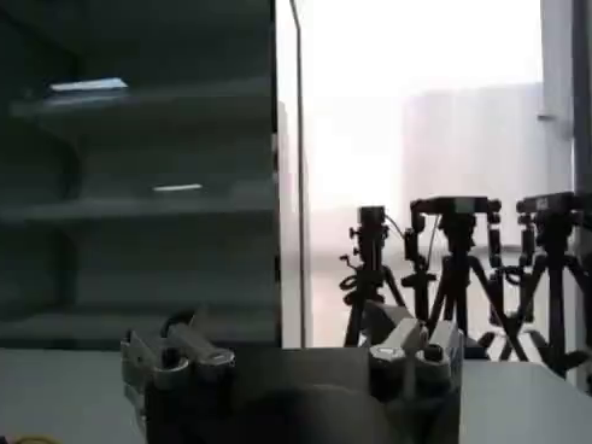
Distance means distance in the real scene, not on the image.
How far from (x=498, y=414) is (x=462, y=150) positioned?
1.323m

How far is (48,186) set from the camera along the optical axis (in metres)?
1.444

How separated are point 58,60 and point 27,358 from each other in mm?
1308

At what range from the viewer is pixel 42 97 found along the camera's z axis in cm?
140.9

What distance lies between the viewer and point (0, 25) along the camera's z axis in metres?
1.266

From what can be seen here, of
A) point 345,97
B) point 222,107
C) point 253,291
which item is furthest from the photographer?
point 345,97

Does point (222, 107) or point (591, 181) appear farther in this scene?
point (591, 181)

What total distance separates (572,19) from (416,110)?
666mm

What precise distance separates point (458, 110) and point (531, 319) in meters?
0.812

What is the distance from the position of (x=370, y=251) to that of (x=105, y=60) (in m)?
1.302

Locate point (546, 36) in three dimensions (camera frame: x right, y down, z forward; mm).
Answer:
(961, -709, 1574)

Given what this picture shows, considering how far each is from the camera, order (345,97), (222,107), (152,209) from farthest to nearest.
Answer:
(345,97) → (222,107) → (152,209)

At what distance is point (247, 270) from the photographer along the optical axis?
1452 mm

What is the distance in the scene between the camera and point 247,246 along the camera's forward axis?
145.6 cm

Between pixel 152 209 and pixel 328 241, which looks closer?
pixel 152 209

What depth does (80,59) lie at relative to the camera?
1587 mm

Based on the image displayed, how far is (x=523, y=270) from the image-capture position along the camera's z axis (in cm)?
129.2

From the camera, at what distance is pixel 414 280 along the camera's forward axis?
1138 millimetres

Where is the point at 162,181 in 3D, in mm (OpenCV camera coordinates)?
(-527, -158, 1550)

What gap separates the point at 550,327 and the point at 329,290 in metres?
0.708

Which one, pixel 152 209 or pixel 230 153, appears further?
pixel 230 153

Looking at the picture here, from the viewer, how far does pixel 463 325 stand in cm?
117.2

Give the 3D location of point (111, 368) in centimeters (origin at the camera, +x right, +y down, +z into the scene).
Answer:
(-28.3, 22.4, 59.2)
